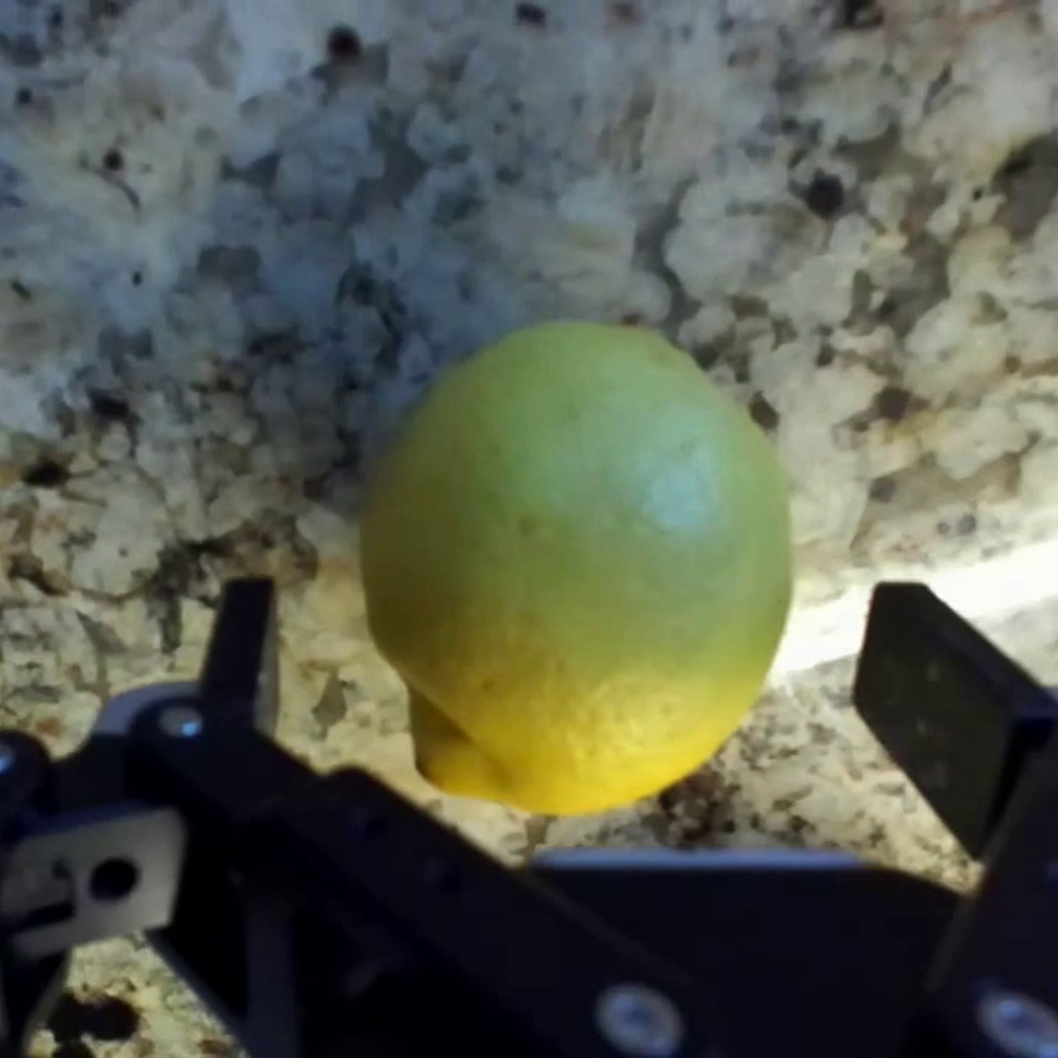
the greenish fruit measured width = 0.058 meters
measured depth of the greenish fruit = 0.130 meters
